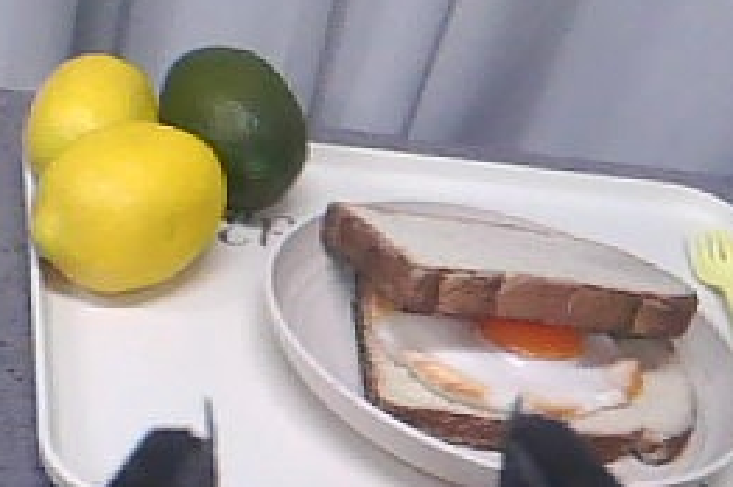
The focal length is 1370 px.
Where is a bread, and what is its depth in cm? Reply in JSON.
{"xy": [451, 264], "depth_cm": 50.2}
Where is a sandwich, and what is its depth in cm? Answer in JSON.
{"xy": [490, 314], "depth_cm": 50.7}
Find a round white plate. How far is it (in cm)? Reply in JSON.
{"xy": [309, 292], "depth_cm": 58.2}
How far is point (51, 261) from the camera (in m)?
0.528
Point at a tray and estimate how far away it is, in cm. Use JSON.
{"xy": [177, 351], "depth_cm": 52.5}
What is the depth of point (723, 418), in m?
0.538
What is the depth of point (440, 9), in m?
0.732
